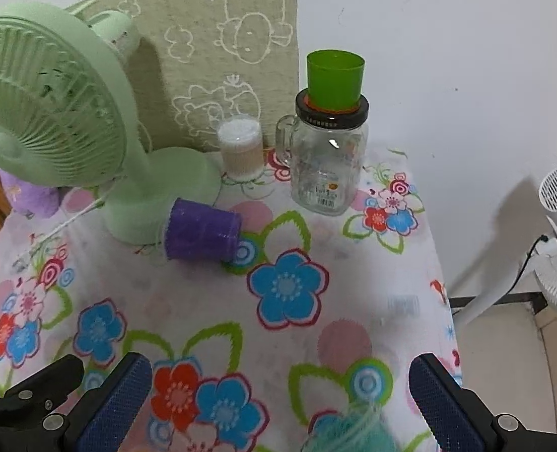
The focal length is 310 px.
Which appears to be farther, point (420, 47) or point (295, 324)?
point (420, 47)

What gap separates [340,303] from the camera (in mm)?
310

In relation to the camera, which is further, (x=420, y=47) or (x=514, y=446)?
(x=420, y=47)

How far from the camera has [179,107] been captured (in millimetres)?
419

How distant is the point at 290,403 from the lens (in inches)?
9.85

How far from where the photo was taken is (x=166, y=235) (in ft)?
0.985

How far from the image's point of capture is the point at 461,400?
6.9cm

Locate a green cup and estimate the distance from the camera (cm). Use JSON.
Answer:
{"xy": [335, 76], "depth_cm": 24.8}

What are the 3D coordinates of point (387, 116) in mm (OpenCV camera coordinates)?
(162, -169, 429)

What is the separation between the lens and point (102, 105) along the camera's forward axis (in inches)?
7.29

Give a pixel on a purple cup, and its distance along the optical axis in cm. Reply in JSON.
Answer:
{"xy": [201, 236], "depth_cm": 30.7}

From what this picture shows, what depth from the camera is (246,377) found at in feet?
0.878

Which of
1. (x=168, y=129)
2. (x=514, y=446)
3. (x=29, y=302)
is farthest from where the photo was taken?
(x=168, y=129)

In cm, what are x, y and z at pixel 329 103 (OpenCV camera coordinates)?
(4.7, -11.6, 27.3)

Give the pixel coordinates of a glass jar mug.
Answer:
[325,164]

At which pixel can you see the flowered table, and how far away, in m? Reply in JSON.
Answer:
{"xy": [382, 296], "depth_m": 0.312}

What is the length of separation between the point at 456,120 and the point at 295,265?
350mm

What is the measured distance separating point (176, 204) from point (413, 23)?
36.6 centimetres

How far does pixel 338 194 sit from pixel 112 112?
0.797ft

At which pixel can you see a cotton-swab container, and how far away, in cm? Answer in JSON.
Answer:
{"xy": [238, 146], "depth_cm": 37.8}

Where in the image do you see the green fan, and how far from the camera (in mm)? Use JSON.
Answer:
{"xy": [45, 119], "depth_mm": 167}

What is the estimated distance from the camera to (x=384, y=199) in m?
0.398

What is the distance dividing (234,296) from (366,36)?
14.07 inches
